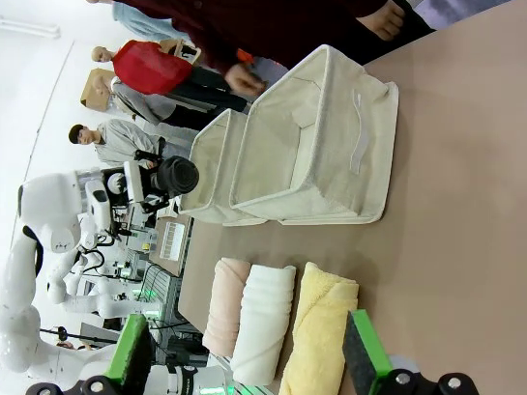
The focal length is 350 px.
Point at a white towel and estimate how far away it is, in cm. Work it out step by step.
Location: (269, 288)
Edges: (241, 320), (286, 328)
Size in the image = sqrt((286 - 241)^2 + (328 - 320)^2) = 46 px
Real size: about 7.7 cm
Depth = focal length * real size / size in the image = 350 * 7.7 / 46 = 58.6 cm
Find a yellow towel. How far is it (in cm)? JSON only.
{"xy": [314, 368], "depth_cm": 42.2}
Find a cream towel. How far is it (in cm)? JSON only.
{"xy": [230, 271], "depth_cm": 72.7}
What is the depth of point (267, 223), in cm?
75.8
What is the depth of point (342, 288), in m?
0.430
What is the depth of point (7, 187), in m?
4.275
